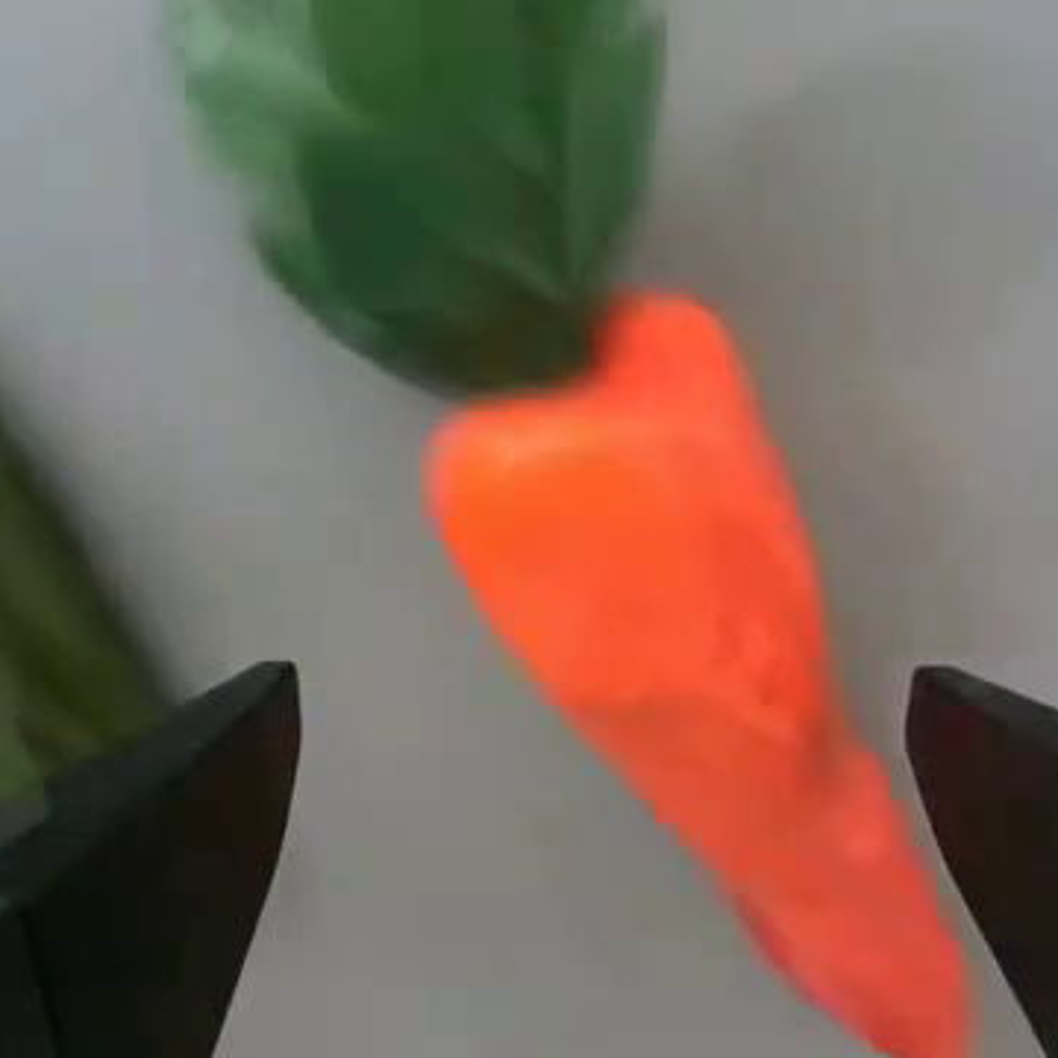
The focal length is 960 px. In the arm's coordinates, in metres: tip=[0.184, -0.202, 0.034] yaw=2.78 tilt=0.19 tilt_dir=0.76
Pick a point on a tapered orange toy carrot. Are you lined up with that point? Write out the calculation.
Tapered orange toy carrot: pixel (706, 636)
Spot straight below the gripper: (611, 674)
Offset right in the picture ≈ 0.011 m
Offset up in the picture ≈ 0.004 m
Picture right, in the arm's axes = (cos(yaw), sin(yaw)) = (cos(2.78), sin(2.78)) = (-0.935, 0.354)
Picture up, in the arm's axes = (-sin(yaw), cos(yaw)) = (-0.354, -0.935)
Move = offset right × picture right + offset up × picture up = 0.011 × (-0.935, 0.354) + 0.004 × (-0.354, -0.935) = (-0.012, 0.000) m
Goal = tip + move = (0.184, -0.202) + (-0.012, 0.000) = (0.172, -0.202) m
Distance to move = √((-0.012)² + 0.000²) = 0.012 m
Lined up (within 0.02 m)? 0.012 < 0.02, so yes
